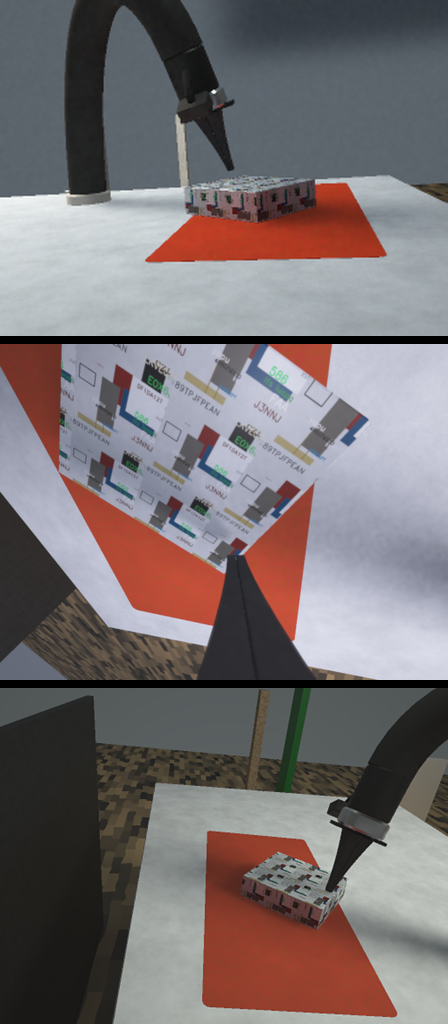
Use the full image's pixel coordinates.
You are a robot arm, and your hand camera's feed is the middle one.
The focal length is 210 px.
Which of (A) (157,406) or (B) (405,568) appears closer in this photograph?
(A) (157,406)

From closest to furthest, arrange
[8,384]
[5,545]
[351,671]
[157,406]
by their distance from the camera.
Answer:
1. [157,406]
2. [8,384]
3. [351,671]
4. [5,545]

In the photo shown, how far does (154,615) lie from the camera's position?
1.155ft

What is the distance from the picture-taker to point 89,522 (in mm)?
263

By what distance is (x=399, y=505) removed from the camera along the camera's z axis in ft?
0.508

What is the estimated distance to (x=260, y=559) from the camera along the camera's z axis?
22.1 cm

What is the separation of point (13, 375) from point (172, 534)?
0.200 m

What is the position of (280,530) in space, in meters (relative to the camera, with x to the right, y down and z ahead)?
(0.054, 0.017, 0.194)

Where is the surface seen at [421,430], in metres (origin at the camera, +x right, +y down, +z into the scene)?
(0.123, -0.051, 0.128)

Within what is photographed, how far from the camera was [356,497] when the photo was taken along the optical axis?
16.0cm

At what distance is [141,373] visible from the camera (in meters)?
0.110

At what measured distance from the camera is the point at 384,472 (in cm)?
14.6

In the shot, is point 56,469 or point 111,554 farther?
point 111,554

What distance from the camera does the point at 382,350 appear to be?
114 millimetres

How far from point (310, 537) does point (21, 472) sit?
1.106 feet

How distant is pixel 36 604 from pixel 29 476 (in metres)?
0.411

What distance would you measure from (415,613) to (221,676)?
0.248 m

